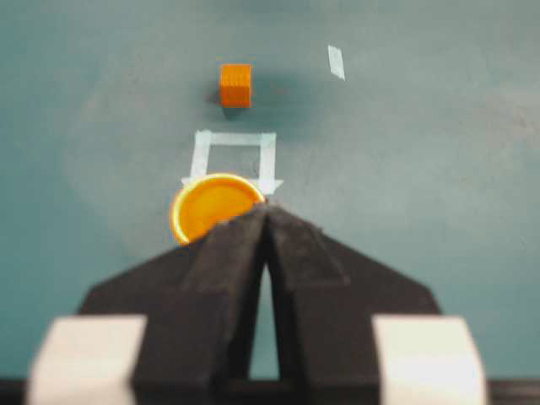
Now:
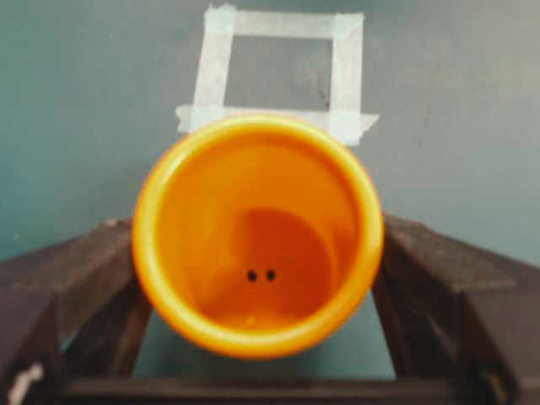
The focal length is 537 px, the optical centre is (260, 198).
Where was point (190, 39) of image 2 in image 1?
[188, 146]
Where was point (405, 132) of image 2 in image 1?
[294, 188]
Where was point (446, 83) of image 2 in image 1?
[315, 165]
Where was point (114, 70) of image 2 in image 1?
[150, 162]
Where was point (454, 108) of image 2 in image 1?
[318, 176]
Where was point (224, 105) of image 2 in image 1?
[207, 177]
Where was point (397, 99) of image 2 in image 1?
[291, 173]
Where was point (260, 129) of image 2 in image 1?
[224, 177]
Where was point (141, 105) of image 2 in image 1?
[165, 178]
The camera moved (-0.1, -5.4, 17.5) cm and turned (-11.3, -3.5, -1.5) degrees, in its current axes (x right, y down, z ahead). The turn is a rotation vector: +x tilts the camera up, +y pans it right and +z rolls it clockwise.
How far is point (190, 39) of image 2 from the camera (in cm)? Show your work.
Match in image 1: (188, 146)
Lens distortion: small
With the camera's turn undone = (188, 146) rotated by (11.3, 3.5, 1.5) degrees = (222, 35)
Parallax in x = 222 − 190 = 32 px
Pixels from centre = 222 − 260 = -38 px
Depth = (focal length × move right − pixels from centre × move ahead) / parallax = (537 × (-0.1) − (-38) × 17.5) / 32 = (-53.7 − (-665)) / 32 = 611.3 / 32 = 19.1 cm
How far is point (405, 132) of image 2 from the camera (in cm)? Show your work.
Match in image 1: (294, 188)
Lens distortion: small
With the camera's turn undone = (294, 188) rotated by (11.3, 3.5, 1.5) degrees = (330, 81)
Parallax in x = 330 − 405 = -75 px
Pixels from centre = 330 − 260 = 70 px
Depth = (focal length × move right − pixels from centre × move ahead) / parallax = (537 × (-0.1) − 70 × 17.5) / (-75) = (-53.7 − 1225) / (-75) = -1278.7 / (-75) = 17.0 cm
